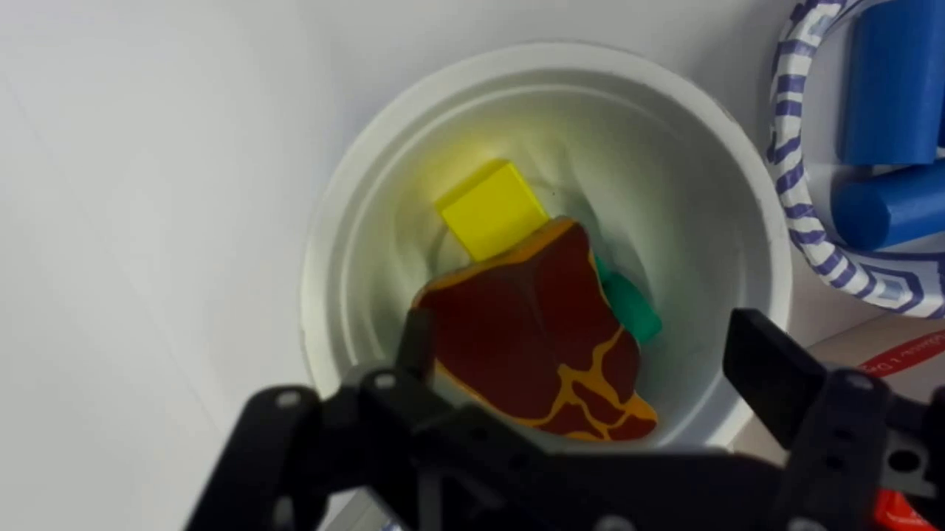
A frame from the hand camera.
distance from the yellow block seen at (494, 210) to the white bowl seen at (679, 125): 7 centimetres.
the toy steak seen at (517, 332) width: 6 centimetres.
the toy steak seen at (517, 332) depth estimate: 18 centimetres.
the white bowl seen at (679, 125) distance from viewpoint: 17 centimetres.
